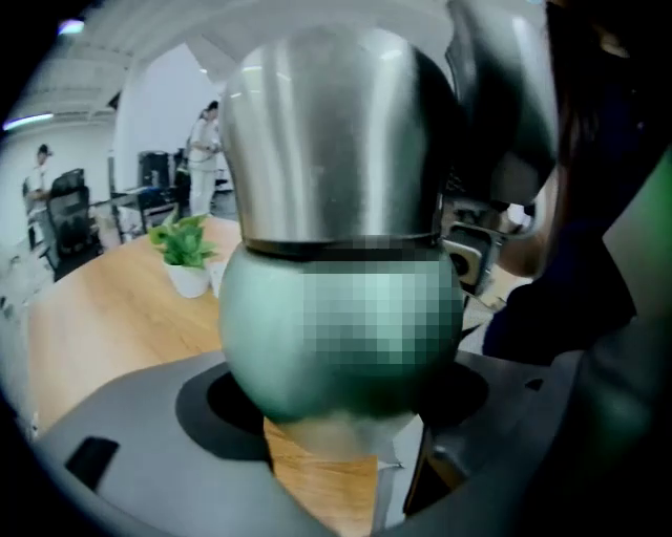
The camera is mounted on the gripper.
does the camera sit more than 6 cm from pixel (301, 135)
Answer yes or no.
No.

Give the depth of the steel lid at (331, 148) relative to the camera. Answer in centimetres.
3.4

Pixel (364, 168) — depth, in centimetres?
3.6

